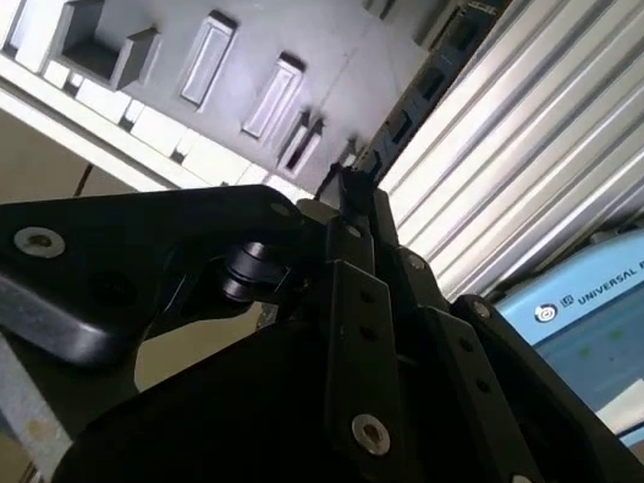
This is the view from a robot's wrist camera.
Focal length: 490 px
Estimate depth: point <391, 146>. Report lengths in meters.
0.154 m
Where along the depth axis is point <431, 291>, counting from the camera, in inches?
4.5 in
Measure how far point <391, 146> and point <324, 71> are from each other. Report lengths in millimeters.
166 mm
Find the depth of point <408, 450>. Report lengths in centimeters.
7.2 cm
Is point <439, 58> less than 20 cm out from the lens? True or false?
true
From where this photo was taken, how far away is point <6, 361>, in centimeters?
6.8 cm
